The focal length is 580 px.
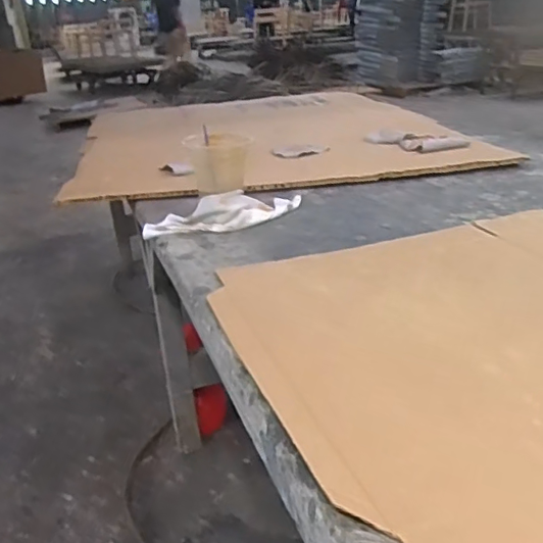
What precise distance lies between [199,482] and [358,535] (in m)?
0.989

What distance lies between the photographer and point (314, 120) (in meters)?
1.586

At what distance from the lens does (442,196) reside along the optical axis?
1.035 metres

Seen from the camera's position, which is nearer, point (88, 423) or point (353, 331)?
point (353, 331)

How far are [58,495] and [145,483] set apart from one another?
7.55 inches

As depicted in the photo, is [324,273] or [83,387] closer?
[324,273]

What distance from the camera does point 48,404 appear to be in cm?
158.5

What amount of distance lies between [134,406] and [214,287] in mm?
961

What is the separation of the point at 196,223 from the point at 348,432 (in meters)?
0.551

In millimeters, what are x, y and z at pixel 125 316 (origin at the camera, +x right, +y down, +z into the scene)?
(-505, 156, 1997)

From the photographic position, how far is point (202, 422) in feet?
4.441

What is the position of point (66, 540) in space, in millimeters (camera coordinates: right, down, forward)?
(-413, 542, 1171)

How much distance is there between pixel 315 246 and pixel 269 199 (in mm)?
253

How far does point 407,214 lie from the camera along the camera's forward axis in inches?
37.82

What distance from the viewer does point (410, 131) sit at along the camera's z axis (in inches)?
57.01

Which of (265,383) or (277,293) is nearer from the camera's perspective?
(265,383)

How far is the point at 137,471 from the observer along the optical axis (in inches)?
52.79

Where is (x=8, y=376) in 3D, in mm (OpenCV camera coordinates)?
(-776, 308, 1708)

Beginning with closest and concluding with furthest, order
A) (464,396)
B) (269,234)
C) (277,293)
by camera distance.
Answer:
(464,396) → (277,293) → (269,234)

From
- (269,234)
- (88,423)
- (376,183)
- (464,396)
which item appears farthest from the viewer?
(88,423)

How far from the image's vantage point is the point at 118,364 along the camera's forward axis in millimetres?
1702

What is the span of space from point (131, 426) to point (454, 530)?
4.080ft

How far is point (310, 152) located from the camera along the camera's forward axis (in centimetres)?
136.0
